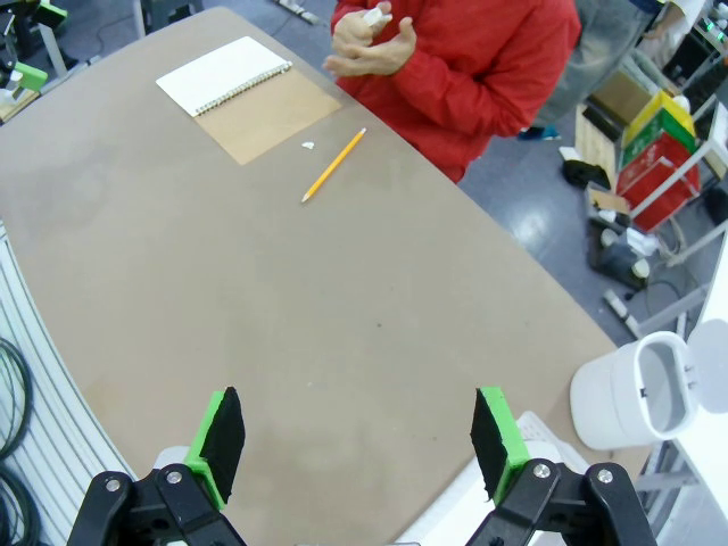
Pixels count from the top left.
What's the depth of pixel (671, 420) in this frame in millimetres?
approx. 422 mm
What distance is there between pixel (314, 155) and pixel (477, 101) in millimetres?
approx. 292 mm
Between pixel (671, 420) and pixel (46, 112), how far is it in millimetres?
approx. 1133 mm
